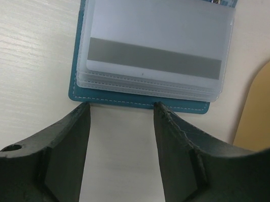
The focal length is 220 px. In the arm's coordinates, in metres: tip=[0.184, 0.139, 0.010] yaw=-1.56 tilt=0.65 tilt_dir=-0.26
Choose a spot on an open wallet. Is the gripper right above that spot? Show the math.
Open wallet: at (79, 60)
Where the gripper would land: (121, 105)
Offset right in the image ~ -0.026 m
Offset up in the image ~ 0.034 m
Image right, in the arm's axes = (cos(yaw), sin(yaw)) = (cos(-1.56), sin(-1.56)) = (0.011, -1.000)
Image up, in the arm's axes = (-sin(yaw), cos(yaw)) = (1.000, 0.011)
Move = offset right * image right + offset up * image up = -0.026 * (0.011, -1.000) + 0.034 * (1.000, 0.011) = (0.034, 0.026) m
Goal = tip + move = (0.184, 0.139) + (0.034, 0.026) = (0.218, 0.165) m
Distance to move = sqrt(0.034**2 + 0.026**2) = 0.043 m
Lined up (within 0.02 m)? 0.043 >= 0.02, so no
